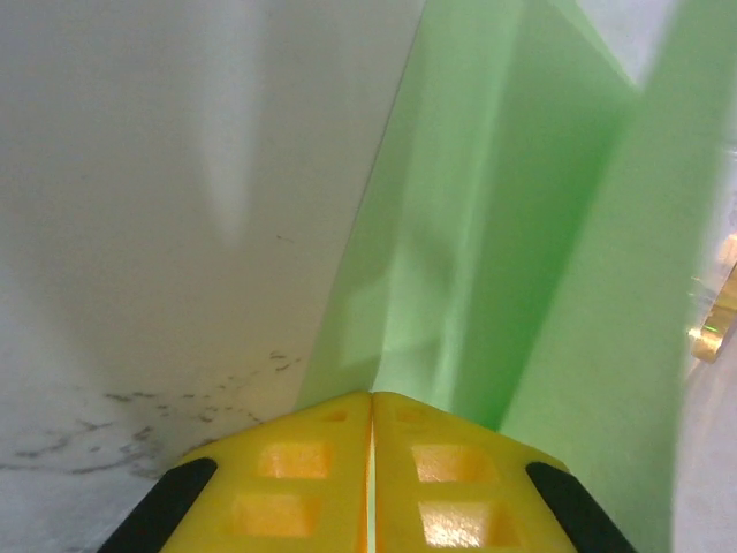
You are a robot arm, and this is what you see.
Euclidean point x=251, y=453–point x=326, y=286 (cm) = 3
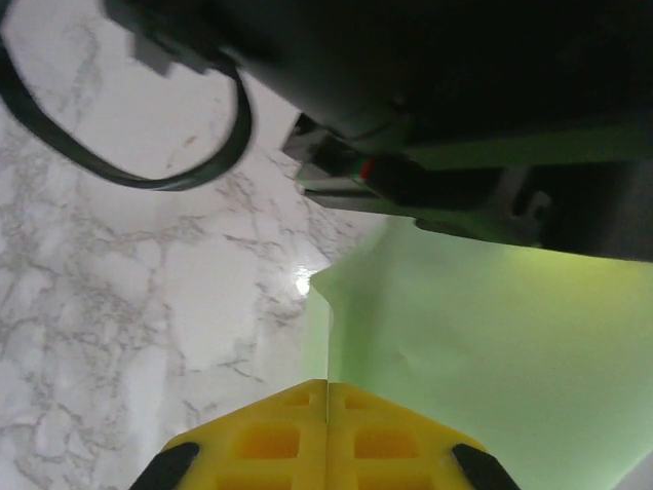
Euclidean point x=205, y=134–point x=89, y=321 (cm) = 10
